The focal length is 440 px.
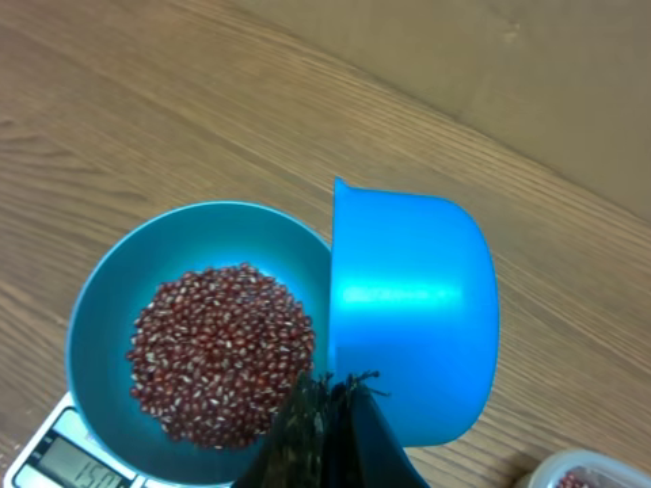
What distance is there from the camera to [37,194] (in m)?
0.39

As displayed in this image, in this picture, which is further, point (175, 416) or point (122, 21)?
point (122, 21)

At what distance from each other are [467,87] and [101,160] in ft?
1.21

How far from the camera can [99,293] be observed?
270mm

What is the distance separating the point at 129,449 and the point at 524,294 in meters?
0.34

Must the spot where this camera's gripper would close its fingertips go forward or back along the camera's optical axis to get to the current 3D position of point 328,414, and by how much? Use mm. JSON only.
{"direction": "back", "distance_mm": 19}

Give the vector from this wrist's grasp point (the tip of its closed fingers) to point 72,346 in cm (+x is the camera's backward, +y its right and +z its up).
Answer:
(-15.4, -14.4, -2.3)

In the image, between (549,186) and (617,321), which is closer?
(617,321)

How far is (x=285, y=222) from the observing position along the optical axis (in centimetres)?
29.6

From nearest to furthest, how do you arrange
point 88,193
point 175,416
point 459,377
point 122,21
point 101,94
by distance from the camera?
point 459,377
point 175,416
point 88,193
point 101,94
point 122,21

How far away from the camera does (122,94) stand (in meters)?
0.44

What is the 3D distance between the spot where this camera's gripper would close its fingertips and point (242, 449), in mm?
214

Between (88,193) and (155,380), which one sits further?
(88,193)

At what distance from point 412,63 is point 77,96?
0.34 meters

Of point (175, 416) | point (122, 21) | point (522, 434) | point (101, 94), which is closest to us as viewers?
point (175, 416)

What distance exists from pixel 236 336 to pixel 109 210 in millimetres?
183

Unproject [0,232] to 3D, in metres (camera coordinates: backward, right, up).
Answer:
(-0.372, -0.269, 0.010)

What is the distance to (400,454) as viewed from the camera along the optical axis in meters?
0.06

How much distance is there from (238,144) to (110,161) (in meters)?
0.12

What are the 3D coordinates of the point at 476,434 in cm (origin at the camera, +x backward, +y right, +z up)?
(-35.3, 12.4, -15.6)

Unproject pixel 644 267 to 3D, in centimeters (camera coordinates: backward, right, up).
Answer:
(-43.9, 33.1, -2.5)

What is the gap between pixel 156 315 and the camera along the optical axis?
31.2cm

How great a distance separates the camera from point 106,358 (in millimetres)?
272

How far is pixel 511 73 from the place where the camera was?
1.373ft

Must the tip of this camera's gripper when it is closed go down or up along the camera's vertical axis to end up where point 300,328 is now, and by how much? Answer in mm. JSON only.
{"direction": "down", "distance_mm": 27}

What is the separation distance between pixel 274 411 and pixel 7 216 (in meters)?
0.28

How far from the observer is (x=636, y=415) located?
1.232 feet
